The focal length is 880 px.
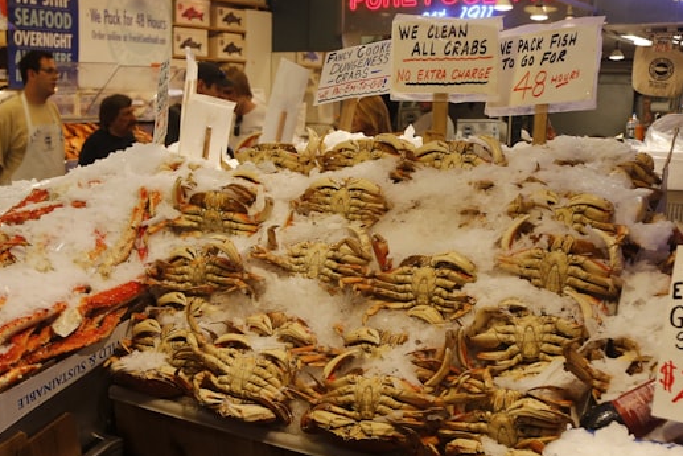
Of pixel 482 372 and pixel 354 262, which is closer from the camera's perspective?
pixel 482 372

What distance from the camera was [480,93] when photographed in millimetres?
3296

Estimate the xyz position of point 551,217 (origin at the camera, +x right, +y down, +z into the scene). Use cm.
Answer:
(61, -3, 266)

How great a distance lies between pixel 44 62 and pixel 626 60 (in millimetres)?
8356

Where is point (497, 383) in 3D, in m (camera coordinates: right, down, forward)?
(0.38, 0.38, 2.17)

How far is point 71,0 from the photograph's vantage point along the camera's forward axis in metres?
10.6

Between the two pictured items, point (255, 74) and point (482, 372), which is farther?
point (255, 74)

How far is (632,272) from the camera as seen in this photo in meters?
2.60

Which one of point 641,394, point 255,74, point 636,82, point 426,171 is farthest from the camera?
point 255,74

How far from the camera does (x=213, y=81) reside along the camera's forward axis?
19.8 feet

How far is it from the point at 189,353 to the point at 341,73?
1768 millimetres

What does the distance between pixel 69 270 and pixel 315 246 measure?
848 mm

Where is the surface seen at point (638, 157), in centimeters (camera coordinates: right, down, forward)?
(95, -22, 297)

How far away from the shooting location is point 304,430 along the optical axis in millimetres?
2252

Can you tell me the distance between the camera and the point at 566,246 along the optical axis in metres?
2.50

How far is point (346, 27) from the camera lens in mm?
11759

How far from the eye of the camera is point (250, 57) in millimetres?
13130

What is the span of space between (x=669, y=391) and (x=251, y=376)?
1061mm

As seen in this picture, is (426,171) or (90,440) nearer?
(90,440)

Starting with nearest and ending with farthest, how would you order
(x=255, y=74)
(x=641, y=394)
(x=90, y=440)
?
1. (x=641, y=394)
2. (x=90, y=440)
3. (x=255, y=74)

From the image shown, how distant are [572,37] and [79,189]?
1.93 metres

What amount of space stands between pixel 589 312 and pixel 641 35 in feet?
28.1

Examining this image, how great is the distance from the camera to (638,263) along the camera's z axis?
8.65ft
